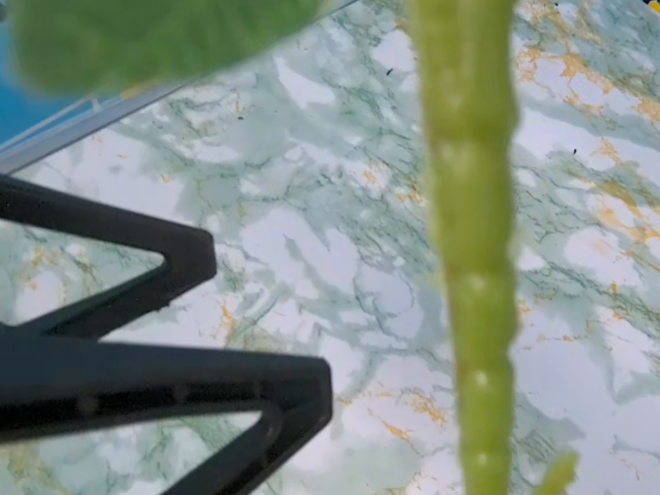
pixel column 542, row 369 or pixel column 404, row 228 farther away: pixel column 404, row 228
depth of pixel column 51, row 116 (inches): 21
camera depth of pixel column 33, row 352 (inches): 4
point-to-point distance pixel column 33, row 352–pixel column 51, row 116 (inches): 19
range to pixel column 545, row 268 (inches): 16
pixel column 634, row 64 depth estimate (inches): 20
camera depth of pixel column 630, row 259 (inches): 16
